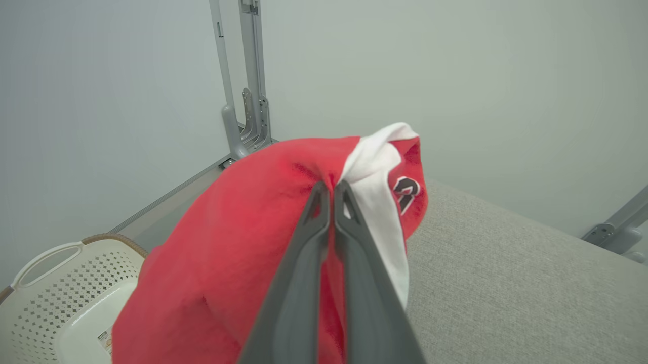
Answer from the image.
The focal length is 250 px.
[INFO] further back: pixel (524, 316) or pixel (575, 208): Pixel (575, 208).
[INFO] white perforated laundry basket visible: Yes.
